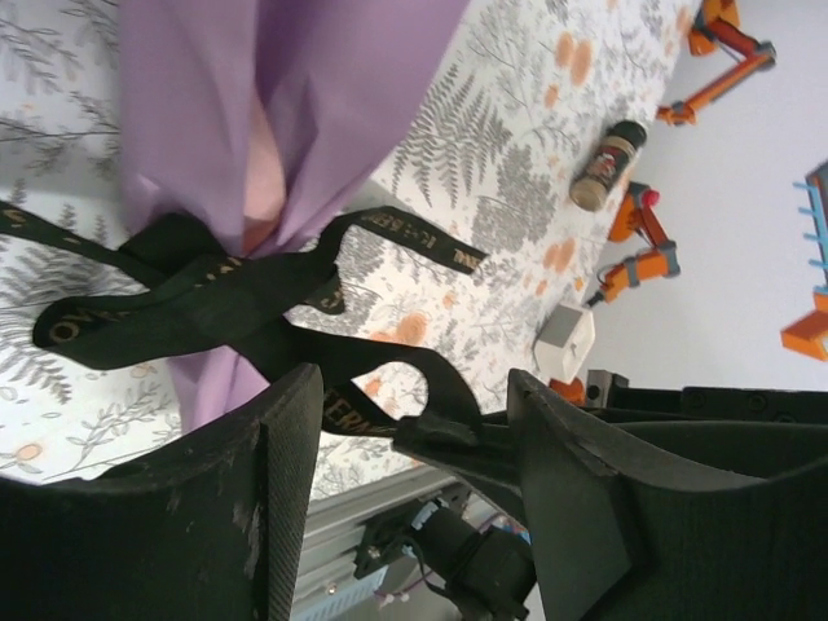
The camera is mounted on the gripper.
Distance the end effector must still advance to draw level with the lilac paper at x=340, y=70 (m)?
0.115
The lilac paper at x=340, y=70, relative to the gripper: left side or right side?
left
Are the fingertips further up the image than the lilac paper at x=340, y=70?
no
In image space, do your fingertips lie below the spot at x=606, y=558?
no
